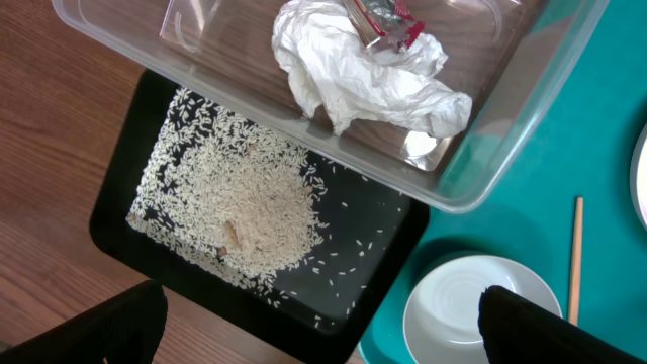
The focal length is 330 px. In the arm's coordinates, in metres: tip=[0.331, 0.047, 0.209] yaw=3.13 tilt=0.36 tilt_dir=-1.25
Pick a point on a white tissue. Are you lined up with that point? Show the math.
White tissue: at (378, 86)
Going straight down, the gripper lands at: (352, 191)
Gap right in the image: about 0.020 m
Gap up in the image: about 0.087 m
Image right, in the arm's axes = (cos(yaw), sin(yaw)) = (cos(3.13), sin(3.13)) = (-1.000, 0.012)
Image up, in the arm's axes = (-sin(yaw), cos(yaw)) = (-0.012, -1.000)
Move = gap right * image right + gap up * image up = 0.020 * (-1.000, 0.012) + 0.087 * (-0.012, -1.000) = (-0.021, -0.087) m
Goal = tip + move = (0.331, 0.047) + (-0.021, -0.087) = (0.310, -0.040) m
Length of the move = sqrt((-0.021)^2 + (-0.087)^2) = 0.089 m
Lined up (within 0.02 m)? 0.089 >= 0.02, so no
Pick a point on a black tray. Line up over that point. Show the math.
Black tray: at (325, 344)
Going straight down, the gripper lands at: (352, 191)
Gap right in the image: about -0.023 m
Gap up in the image: about -0.152 m
Image right, in the arm's axes = (cos(yaw), sin(yaw)) = (cos(3.13), sin(3.13)) = (-1.000, 0.012)
Image up, in the arm's axes = (-sin(yaw), cos(yaw)) = (-0.012, -1.000)
Move = gap right * image right + gap up * image up = -0.023 * (-1.000, 0.012) + (-0.152) * (-0.012, -1.000) = (0.025, 0.152) m
Goal = tip + move = (0.331, 0.047) + (0.025, 0.152) = (0.356, 0.199) m
Length of the move = sqrt(0.025^2 + 0.152^2) = 0.154 m
Lined up before moving (within 0.02 m)? 0.154 >= 0.02, so no
